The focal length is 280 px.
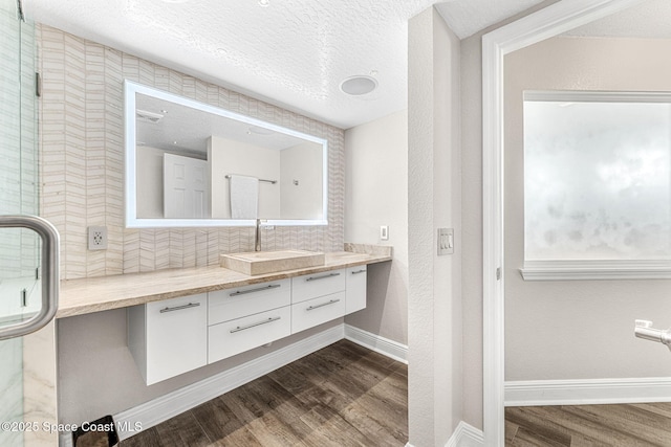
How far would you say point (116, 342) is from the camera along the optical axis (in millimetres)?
1482

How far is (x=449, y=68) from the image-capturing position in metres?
1.34

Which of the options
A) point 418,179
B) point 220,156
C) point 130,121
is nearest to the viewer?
point 418,179

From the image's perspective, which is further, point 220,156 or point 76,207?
point 220,156

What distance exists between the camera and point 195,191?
5.92 ft

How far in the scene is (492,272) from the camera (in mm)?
1343

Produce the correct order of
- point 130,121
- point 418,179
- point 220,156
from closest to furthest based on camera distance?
point 418,179
point 130,121
point 220,156

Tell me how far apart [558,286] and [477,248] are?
2.64 feet

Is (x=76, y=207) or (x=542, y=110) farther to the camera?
(x=542, y=110)

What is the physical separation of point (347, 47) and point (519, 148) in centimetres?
119

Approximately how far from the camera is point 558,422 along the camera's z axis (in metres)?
1.57

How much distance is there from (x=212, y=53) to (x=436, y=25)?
3.85 feet

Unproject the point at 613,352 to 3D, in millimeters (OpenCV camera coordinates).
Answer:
(1697, 786, 1705)

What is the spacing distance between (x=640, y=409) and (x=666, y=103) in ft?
5.96

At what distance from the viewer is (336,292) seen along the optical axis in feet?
6.68

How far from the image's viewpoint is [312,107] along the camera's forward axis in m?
2.25

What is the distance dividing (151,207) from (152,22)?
0.93 metres

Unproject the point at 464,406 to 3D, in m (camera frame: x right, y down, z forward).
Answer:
(0.66, 0.94, 1.43)

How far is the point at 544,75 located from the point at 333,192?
5.59ft

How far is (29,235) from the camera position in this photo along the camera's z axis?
3.07 ft

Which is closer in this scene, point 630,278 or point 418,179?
point 418,179

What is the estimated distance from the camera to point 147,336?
1.23 meters

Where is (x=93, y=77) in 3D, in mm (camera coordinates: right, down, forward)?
(-1247, -752, 1443)
